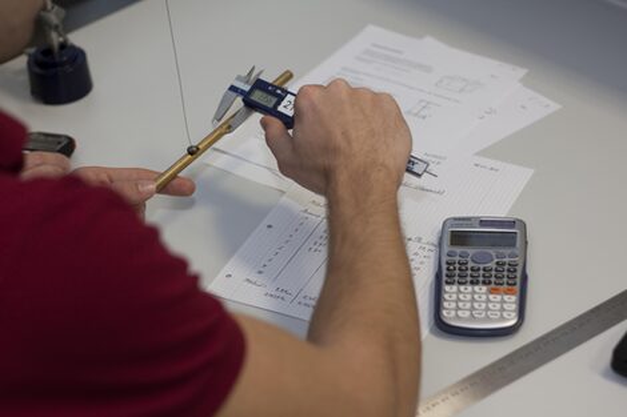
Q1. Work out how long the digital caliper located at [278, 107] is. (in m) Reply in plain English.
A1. Looks like 0.2 meters.

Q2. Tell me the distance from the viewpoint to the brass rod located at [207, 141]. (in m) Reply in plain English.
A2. The depth is 1.6 meters.

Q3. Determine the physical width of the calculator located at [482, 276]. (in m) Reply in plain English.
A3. It's about 0.1 meters across.

